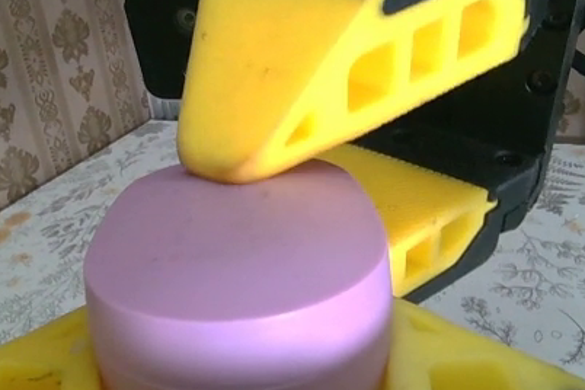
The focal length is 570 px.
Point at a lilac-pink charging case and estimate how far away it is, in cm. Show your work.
Location: (240, 297)
Edges: (89, 325), (389, 315)
Size in the image = sqrt((389 - 89)^2 + (325 - 315)^2) = 300 px
Real size: about 3.4 cm
Distance = focal length * real size / size in the image = 570 * 3.4 / 300 = 6.5 cm
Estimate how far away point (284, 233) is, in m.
0.070
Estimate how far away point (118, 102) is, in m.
0.841
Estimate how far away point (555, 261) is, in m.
0.429
